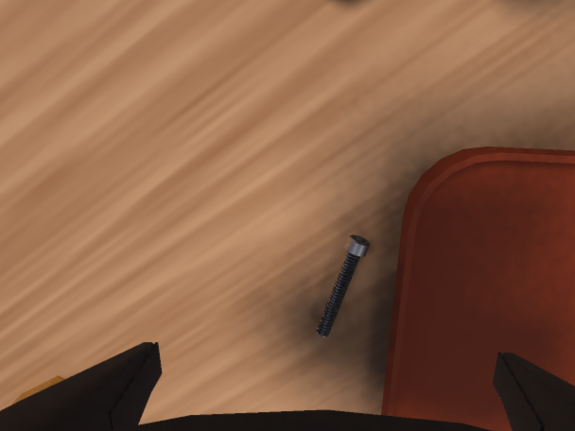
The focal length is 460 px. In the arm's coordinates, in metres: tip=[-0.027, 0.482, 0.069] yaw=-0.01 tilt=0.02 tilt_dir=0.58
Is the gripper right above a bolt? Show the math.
Bolt: at (342, 282)
Where the gripper would land: (327, 246)
Error right in the picture ≈ 0.006 m
Error up in the picture ≈ -0.011 m
Picture right, in the arm's axes = (cos(yaw), sin(yaw)) = (cos(-0.01), sin(-0.01)) = (1.000, -0.010)
Picture up, in the arm's axes = (-sin(yaw), cos(yaw)) = (0.010, 1.000)
Move = error right × picture right + error up × picture up = 0.006 × (1.000, -0.010) + (-0.011) × (0.010, 1.000) = (0.006, -0.011) m
Target = tip + move = (-0.027, 0.482) + (0.006, -0.011) = (-0.021, 0.471) m
Length of the move = √(0.006² + (-0.011)²) = 0.013 m
Lined up (within 0.02 m)? 0.013 < 0.02, so yes
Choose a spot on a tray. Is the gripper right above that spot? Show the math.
Tray: at (531, 282)
Where the gripper would land: (327, 246)
Error right in the picture ≈ 0.073 m
Error up in the picture ≈ -0.011 m
Picture right, in the arm's axes = (cos(yaw), sin(yaw)) = (cos(-0.01), sin(-0.01)) = (1.000, -0.010)
Picture up, in the arm's axes = (-sin(yaw), cos(yaw)) = (0.010, 1.000)
Move = error right × picture right + error up × picture up = 0.073 × (1.000, -0.010) + (-0.011) × (0.010, 1.000) = (0.073, -0.012) m
Target = tip + move = (-0.027, 0.482) + (0.073, -0.012) = (0.046, 0.470) m
Length of the move = √(0.073² + (-0.012)²) = 0.074 m
Lined up (within 0.02 m)? 0.074 ≥ 0.02, so no
